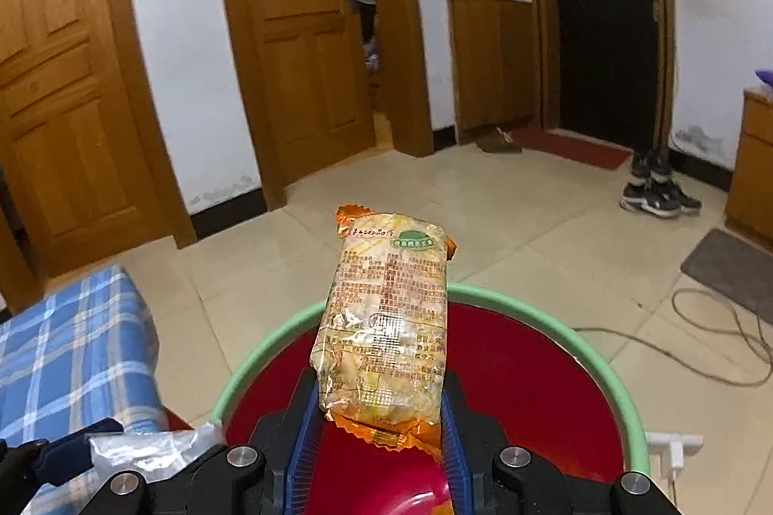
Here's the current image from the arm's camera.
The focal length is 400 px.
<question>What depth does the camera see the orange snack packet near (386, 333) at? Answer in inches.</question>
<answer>Estimated at 4.6 in.</answer>
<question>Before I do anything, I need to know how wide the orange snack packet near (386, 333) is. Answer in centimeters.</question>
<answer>About 3.8 cm, judging by the image.</answer>
